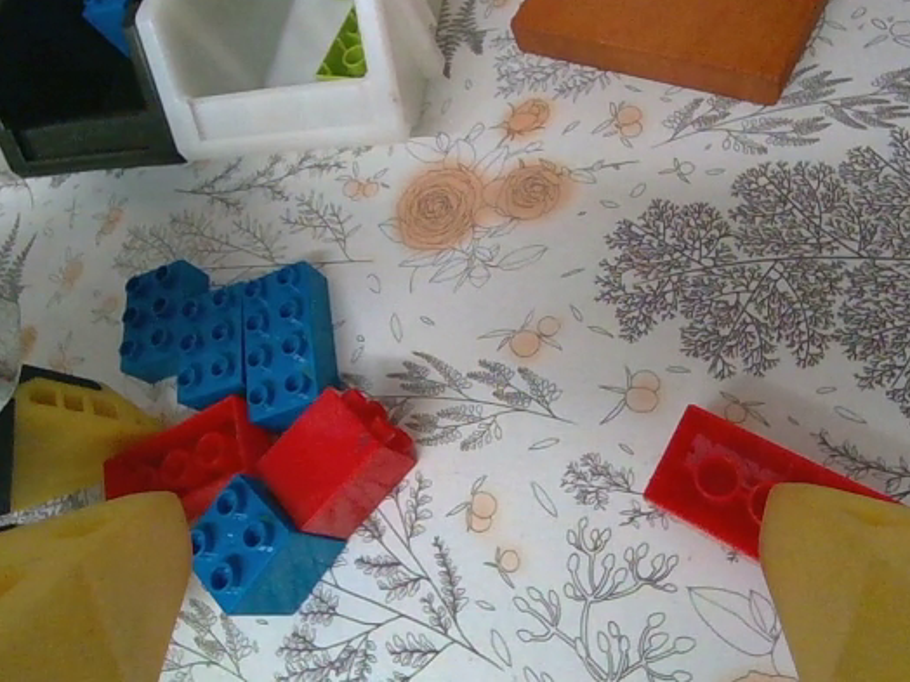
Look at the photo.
- How wide do my fingers need to spread to hold the blue brick at pixel column 259, row 568? Measure in inches. Digits only.
= 1.8
- At what distance from the camera does the red lego at pixel column 718, row 472 appear? Measure in inches. Digits only.
= 7.6
- How far is the blue brick at pixel column 259, row 568 to the red lego at pixel column 718, row 472? Measure in inches. Digits only.
= 5.7
